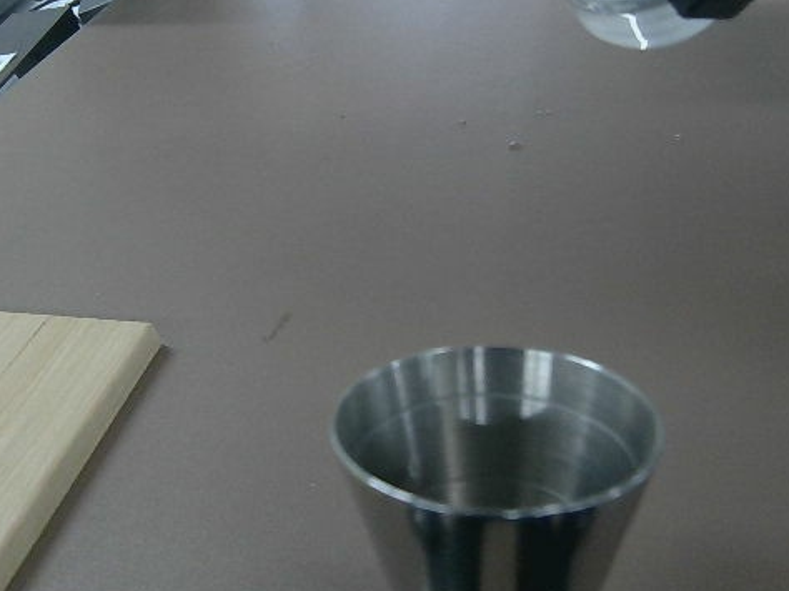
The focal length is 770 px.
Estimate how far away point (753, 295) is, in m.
0.385
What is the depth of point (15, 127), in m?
0.645
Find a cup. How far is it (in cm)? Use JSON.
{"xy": [498, 461], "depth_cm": 13.8}
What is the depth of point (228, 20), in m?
0.758
